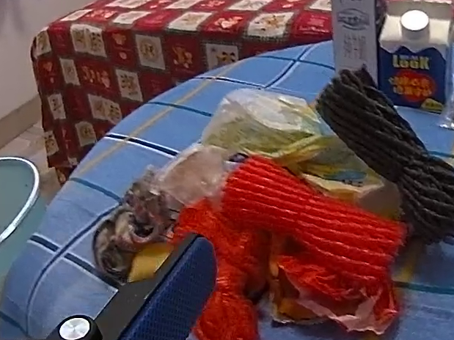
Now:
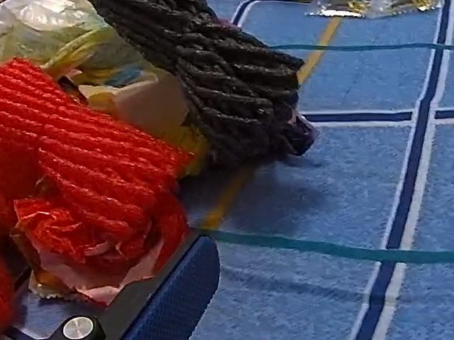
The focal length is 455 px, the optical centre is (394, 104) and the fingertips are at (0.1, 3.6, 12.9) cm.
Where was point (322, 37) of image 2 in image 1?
out of view
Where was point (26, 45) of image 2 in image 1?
[245, 132]
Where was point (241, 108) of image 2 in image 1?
[449, 211]
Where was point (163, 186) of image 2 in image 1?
[395, 254]
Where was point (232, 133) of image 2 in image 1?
[441, 226]
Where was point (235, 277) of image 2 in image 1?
[429, 311]
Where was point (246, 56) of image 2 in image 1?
[450, 179]
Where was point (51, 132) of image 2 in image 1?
[308, 218]
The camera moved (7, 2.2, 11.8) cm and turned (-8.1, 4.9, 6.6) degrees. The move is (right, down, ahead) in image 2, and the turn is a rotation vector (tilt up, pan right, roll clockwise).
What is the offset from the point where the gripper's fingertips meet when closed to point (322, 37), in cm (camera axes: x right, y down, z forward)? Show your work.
Match in image 1: out of view, so can't triangulate
Depth by eye ≈ 30.6 cm
Right of the camera = (x − centre x) × depth ÷ focal length = (322 − 394) × 30.6 ÷ 455 = -4.8 cm
Down from the camera = (y − centre y) × depth ÷ focal length = (37 − 104) × 30.6 ÷ 455 = -4.5 cm
Offset = (right, down, depth) − fingertips = (-4.8, -4.5, 30.6) − (0.1, 3.6, 12.9) = (-4.9, -8.1, 17.7) cm
Between the fingers? no
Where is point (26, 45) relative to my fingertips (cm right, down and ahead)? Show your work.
Match in image 1: (245, 132)
Lens distortion: too large to triangulate
Depth by eye ≈ 17.6 cm
Right of the camera ≈ -19.0 cm
Down from the camera ≈ -3.1 cm
Offset = (right, down, depth) − fingertips = (-19.0, -3.1, 17.6) − (0.1, 3.6, 12.9) = (-19.1, -6.7, 4.7) cm
Between the fingers? no
